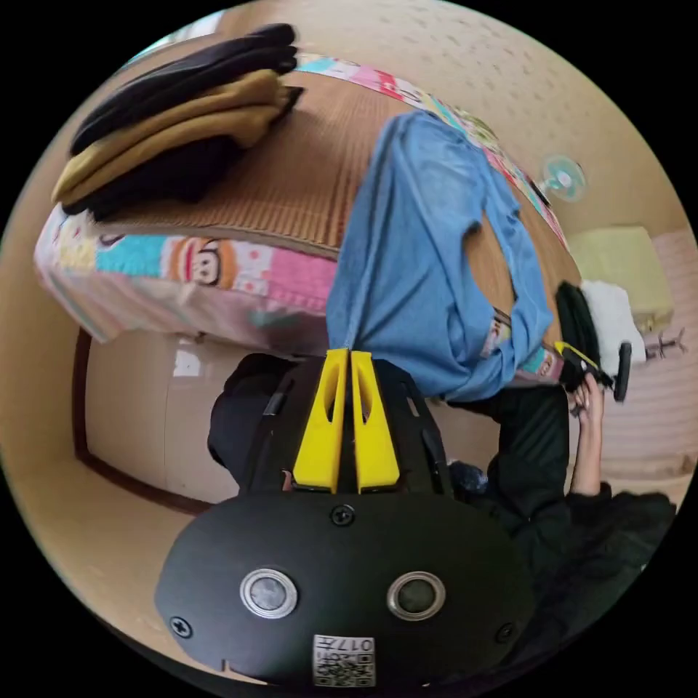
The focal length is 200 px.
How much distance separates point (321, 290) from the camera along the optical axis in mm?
195

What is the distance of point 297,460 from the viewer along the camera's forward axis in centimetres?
6.5

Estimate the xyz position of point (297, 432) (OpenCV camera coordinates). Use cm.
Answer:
(-2.2, 2.9, 7.5)

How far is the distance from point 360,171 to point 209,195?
201 millimetres

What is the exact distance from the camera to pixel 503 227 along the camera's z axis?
30.8 centimetres

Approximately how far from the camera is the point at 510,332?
26.9 centimetres

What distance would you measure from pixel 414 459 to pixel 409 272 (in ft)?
0.681

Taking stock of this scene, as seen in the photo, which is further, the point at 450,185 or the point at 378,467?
the point at 450,185

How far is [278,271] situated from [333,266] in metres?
0.055

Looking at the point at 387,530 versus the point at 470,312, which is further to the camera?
the point at 470,312

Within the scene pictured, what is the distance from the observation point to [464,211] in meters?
0.284

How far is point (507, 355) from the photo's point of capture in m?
0.258

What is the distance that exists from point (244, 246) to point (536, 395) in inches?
28.64

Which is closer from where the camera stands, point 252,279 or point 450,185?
point 252,279

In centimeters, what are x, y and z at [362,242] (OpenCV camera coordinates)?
(1.0, -12.1, 19.7)

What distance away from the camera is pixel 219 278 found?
168mm

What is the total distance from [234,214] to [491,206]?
0.494 metres

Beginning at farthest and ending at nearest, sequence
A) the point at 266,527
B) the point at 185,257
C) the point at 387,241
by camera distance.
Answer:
the point at 387,241 > the point at 185,257 > the point at 266,527

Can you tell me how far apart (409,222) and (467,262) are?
0.336ft

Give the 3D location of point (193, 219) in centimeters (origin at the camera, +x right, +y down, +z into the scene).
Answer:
(-16.2, -13.9, 14.1)

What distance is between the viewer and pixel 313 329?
252 millimetres

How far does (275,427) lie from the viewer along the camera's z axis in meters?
0.076

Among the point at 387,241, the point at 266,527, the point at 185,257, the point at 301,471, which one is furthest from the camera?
the point at 387,241
